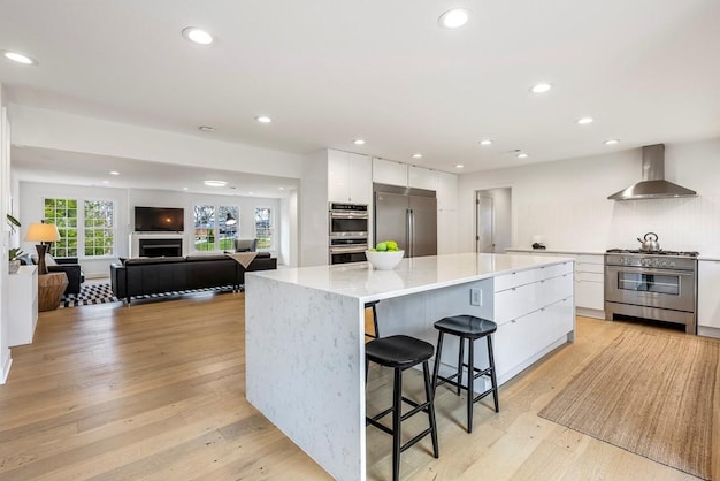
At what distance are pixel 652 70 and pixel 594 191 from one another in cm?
316

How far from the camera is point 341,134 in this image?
412 cm

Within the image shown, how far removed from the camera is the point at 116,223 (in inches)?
358

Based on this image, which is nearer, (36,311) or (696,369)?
(696,369)

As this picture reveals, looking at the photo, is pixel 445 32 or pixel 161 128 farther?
pixel 161 128

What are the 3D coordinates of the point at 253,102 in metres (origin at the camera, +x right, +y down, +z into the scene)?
(-0.94, -1.22, 3.12)

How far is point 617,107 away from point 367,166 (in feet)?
10.1

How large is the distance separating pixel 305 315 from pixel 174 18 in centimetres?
172

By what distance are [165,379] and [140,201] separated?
779 cm

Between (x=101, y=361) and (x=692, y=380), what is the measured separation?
5.02m

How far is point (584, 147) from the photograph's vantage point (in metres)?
4.73

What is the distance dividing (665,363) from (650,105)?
2.34m

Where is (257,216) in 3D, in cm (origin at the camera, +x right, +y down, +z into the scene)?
(-331, -76, 1135)

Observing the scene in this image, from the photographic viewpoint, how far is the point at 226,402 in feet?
8.06

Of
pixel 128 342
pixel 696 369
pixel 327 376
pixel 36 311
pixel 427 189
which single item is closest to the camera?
pixel 327 376

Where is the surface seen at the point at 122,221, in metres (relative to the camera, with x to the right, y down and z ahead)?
(-6.12, -0.49, 9.10)

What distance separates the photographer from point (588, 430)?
210cm

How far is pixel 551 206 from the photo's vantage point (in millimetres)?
5674

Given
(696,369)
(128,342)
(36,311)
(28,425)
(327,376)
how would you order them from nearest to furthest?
(327,376), (28,425), (696,369), (128,342), (36,311)

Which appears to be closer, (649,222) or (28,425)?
(28,425)

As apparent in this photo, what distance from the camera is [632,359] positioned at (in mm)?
3281

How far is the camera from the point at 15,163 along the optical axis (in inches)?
214

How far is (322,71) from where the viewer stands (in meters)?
2.48
